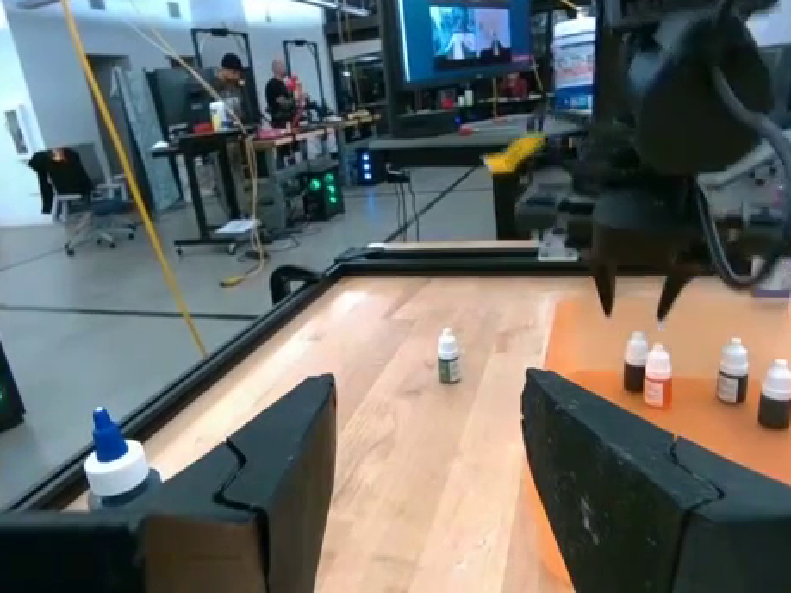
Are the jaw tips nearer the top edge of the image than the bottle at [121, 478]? Yes.
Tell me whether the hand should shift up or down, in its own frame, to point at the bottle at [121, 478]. Down.
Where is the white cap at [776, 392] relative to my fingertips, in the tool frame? Right 0.258 metres; down 0.136 metres; forward 0.227 metres.
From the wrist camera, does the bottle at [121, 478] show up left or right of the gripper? Left.
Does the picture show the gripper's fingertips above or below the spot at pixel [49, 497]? Above.
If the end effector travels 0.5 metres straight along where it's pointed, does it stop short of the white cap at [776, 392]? No.
